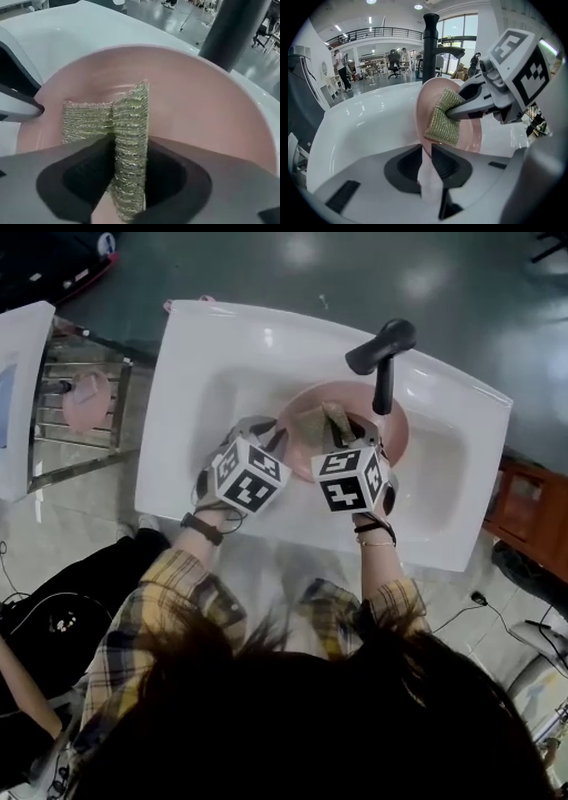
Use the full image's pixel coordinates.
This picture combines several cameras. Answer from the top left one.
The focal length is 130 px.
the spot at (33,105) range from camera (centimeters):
9.8
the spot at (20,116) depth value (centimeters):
9.3
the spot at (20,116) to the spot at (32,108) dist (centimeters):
1.4
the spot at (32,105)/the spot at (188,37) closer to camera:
spot at (32,105)
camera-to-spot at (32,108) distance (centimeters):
9.7
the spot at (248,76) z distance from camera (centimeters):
117.5
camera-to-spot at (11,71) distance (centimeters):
8.7
